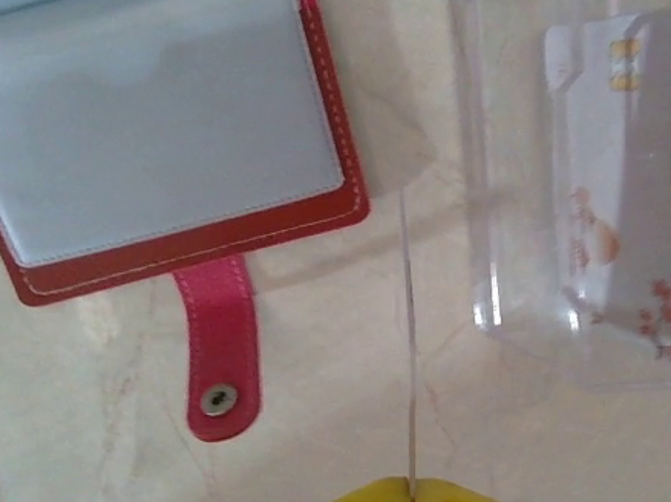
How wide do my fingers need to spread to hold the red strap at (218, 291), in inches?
about 0.7 inches
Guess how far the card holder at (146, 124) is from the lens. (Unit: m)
about 0.158 meters
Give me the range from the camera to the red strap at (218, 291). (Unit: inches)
about 7.1 inches
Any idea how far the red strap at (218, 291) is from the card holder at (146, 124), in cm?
about 5.1 centimeters
